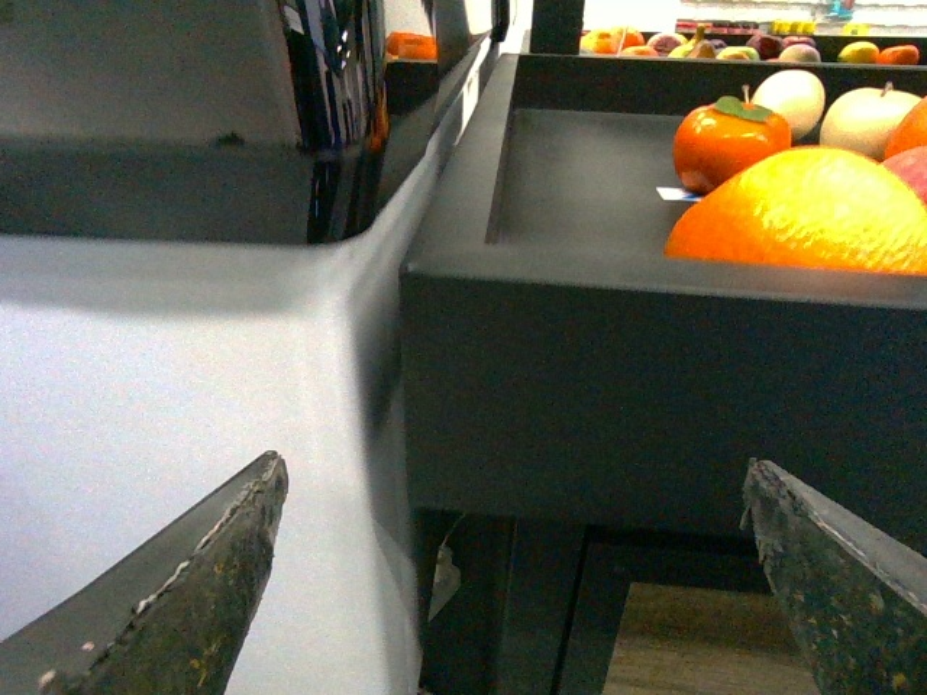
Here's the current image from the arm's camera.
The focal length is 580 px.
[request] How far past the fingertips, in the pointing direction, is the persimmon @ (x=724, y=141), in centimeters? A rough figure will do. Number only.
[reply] 31
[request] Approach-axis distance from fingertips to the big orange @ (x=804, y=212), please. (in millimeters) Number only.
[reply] 106
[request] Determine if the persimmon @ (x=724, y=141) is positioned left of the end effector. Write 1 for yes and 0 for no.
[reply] 0
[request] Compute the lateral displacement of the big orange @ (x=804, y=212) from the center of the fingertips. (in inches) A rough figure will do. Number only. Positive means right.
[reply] +4
